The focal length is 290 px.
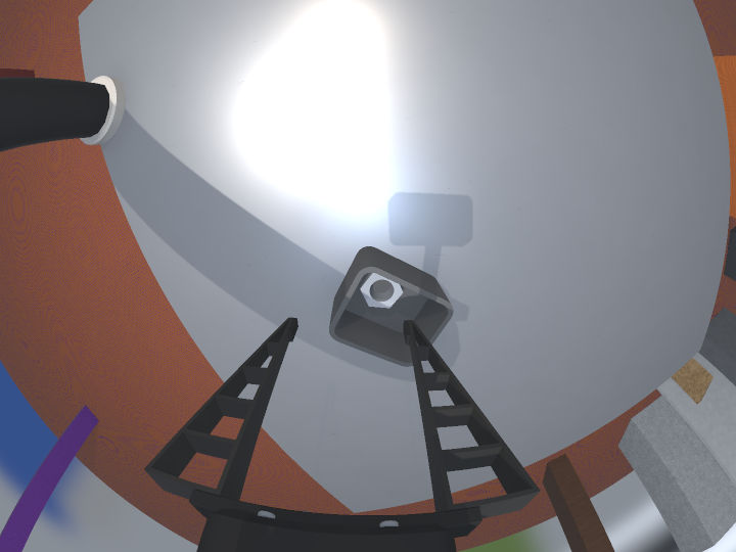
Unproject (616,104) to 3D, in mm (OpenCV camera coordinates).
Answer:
(323, -223, 232)

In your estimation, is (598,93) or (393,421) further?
(393,421)

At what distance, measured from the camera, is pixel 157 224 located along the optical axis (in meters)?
0.282

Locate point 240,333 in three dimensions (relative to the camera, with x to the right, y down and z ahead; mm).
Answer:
(-161, 73, 341)

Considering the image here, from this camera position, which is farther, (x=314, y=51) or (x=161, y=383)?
(x=161, y=383)

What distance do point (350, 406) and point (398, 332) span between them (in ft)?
0.481

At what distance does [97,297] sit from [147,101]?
4.397 ft

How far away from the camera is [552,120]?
0.249 meters

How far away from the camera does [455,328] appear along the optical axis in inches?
13.59

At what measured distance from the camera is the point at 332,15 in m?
0.207

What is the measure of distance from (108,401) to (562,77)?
2.468 meters

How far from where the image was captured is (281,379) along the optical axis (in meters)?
0.371

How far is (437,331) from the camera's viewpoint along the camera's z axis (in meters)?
0.274

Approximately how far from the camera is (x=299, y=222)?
0.290m

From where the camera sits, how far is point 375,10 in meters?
0.206

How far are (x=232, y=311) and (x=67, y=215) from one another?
136.6 centimetres

